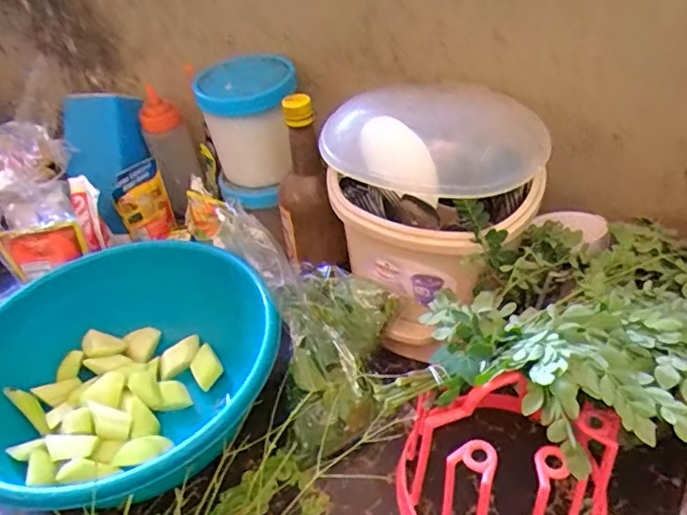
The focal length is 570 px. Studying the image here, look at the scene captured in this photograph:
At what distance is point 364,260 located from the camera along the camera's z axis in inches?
23.89

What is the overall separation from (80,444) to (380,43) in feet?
1.753

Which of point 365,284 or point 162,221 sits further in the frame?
point 162,221

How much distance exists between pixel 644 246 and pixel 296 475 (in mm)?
379

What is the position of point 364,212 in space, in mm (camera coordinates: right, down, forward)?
(21, -44, 564)

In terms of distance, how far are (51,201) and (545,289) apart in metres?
0.627

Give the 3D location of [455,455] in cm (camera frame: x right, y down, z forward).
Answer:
(7.8, 13.8, 39.6)

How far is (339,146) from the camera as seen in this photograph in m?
0.541

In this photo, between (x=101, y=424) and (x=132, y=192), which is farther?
(x=132, y=192)

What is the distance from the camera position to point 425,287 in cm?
57.5

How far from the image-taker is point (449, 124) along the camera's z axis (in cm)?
53.3

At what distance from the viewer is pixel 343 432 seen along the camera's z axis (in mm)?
553

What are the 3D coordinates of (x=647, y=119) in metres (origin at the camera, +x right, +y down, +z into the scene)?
(0.299, -0.136, 0.560)

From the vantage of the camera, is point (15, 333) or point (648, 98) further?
point (15, 333)

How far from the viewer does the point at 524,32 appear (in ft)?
1.848

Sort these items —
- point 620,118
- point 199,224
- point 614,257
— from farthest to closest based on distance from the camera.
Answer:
point 199,224, point 620,118, point 614,257

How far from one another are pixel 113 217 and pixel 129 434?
0.349 meters

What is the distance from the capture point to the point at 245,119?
69.7 centimetres

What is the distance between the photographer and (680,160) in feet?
1.849

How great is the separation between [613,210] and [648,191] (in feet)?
0.130

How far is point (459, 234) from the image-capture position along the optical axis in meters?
0.520

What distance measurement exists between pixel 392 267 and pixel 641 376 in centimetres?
25.3

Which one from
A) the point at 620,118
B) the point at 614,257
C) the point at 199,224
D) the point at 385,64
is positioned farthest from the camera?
the point at 199,224
